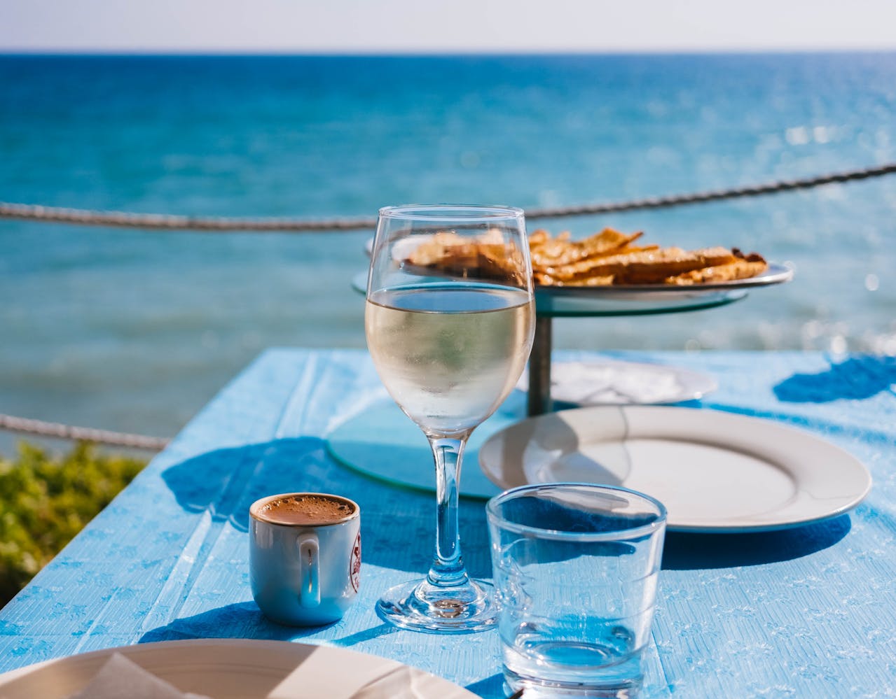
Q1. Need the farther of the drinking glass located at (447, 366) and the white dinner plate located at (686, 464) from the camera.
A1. white dinner plate

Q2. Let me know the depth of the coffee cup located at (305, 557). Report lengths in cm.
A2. 69

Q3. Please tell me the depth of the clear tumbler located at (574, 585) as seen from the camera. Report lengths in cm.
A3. 63

